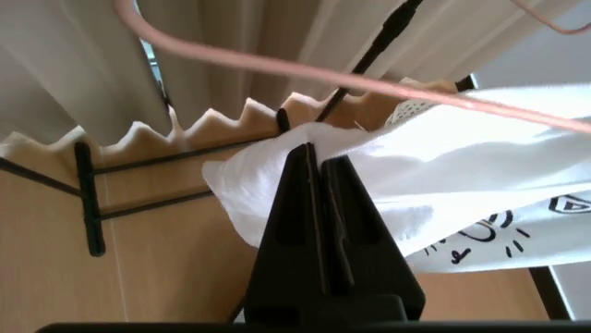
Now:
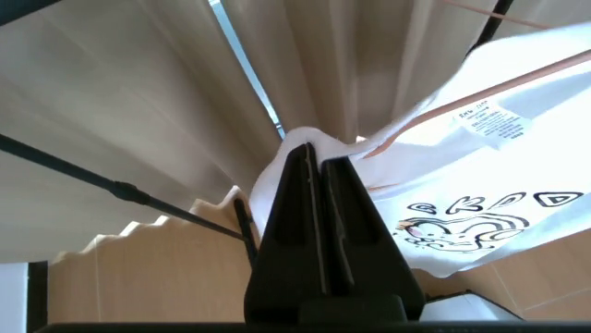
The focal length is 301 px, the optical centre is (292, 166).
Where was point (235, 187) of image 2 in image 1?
[79, 128]
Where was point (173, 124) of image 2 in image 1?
out of view
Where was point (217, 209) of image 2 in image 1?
[48, 152]
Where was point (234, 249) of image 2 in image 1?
[65, 207]
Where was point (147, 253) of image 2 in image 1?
out of view
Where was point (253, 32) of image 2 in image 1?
out of view
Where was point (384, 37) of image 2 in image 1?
out of view
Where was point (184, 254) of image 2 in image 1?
out of view
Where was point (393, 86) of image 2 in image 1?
[299, 48]
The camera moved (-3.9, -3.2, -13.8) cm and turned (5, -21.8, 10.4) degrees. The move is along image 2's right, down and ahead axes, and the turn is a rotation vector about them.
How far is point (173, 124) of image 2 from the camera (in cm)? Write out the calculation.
In image 1: out of view, so can't triangulate
Depth by eye: about 76.0 cm
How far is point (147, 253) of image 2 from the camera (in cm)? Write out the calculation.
In image 1: out of view, so can't triangulate
Depth by eye: about 141.0 cm
